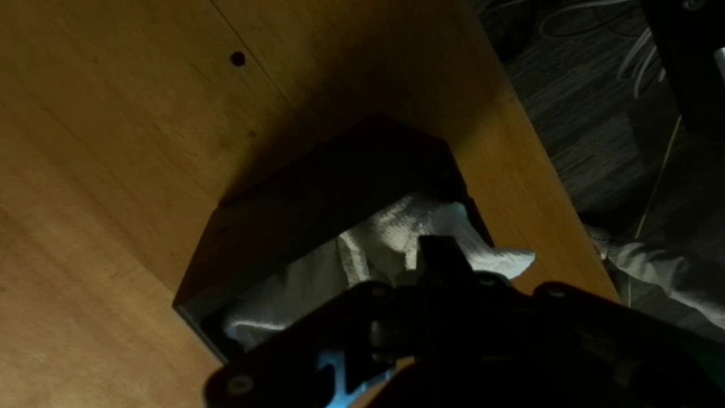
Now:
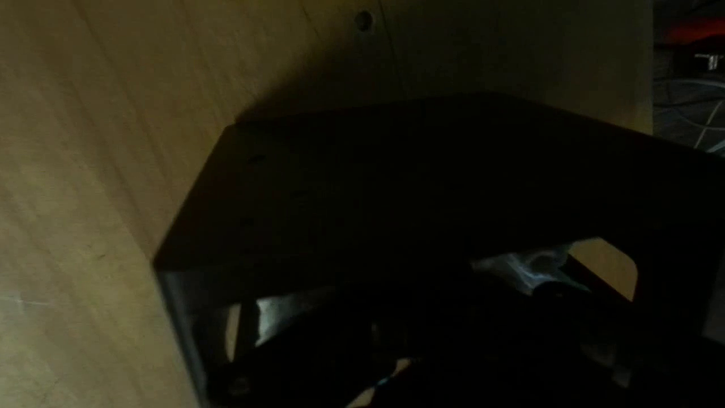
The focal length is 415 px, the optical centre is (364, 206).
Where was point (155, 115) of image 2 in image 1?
[119, 166]
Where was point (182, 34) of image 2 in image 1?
[119, 107]
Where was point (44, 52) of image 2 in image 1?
[38, 146]
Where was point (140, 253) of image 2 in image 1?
[140, 265]
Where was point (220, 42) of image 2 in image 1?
[145, 104]
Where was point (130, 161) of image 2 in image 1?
[113, 202]
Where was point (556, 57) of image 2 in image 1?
[395, 37]
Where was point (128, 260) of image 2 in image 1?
[134, 273]
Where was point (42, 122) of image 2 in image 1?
[50, 191]
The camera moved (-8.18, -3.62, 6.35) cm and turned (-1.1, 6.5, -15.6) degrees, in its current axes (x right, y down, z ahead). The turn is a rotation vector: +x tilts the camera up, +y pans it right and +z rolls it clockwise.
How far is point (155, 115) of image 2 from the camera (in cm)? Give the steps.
Same point in image 1: (119, 166)
Lens distortion: small
With the camera's turn undone = (119, 166) rotated by (1.1, -6.5, 15.6) degrees = (73, 78)
Disparity in x = 73 − 155 = -82 px
Pixels from centre = 73 − 364 = -291 px
Depth = (focal length × move right − pixels from centre × move ahead) ÷ disparity = (415 × (-8.18) − (-291) × 6.35) ÷ (-82) = (-3394.7 − (-1847.85)) ÷ (-82) = -1546.85 ÷ (-82) = 18.9 cm
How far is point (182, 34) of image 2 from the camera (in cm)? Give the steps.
Same point in image 1: (119, 107)
Lens distortion: small
With the camera's turn undone = (119, 107) rotated by (1.1, -6.5, 15.6) degrees = (90, 17)
Disparity in x = 90 − 182 = -92 px
Pixels from centre = 90 − 364 = -274 px
Depth = (focal length × move right − pixels from centre × move ahead) ÷ disparity = (415 × (-8.18) − (-274) × 6.35) ÷ (-92) = (-3394.7 − (-1739.9)) ÷ (-92) = -1654.8 ÷ (-92) = 18.0 cm
